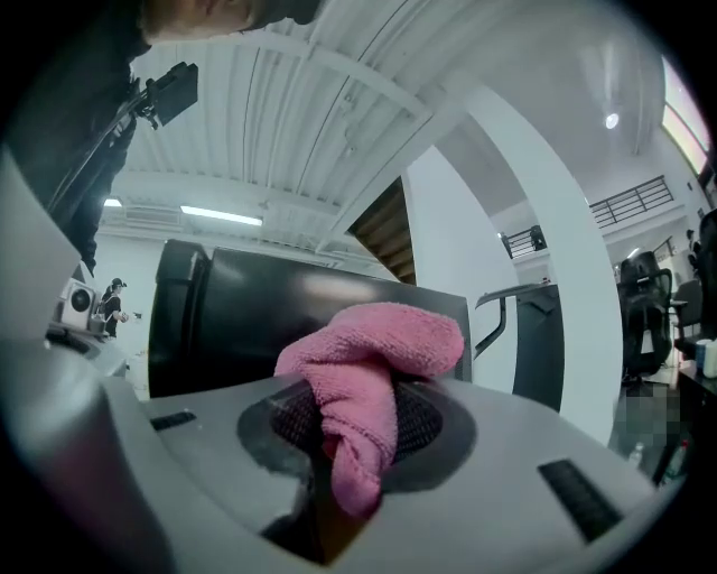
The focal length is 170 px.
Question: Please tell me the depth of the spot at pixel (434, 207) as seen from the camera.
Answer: Measured from the camera, the spot at pixel (434, 207) is 153.2 cm away.

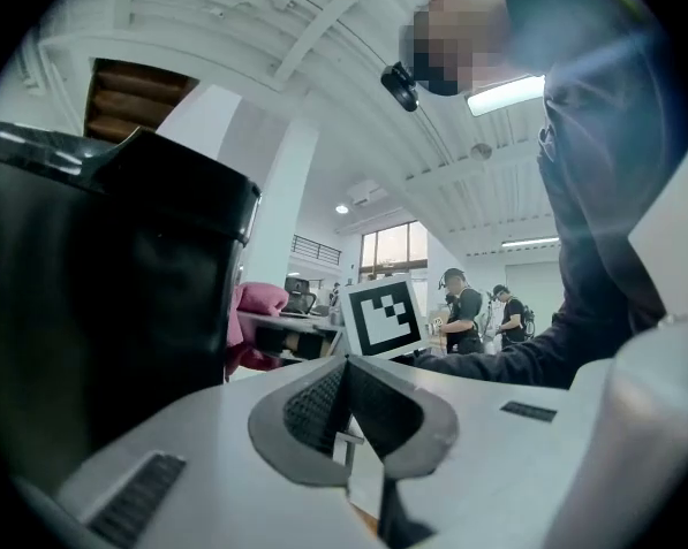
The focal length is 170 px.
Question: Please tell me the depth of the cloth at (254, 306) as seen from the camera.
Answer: Measured from the camera, the cloth at (254, 306) is 16.6 cm away.

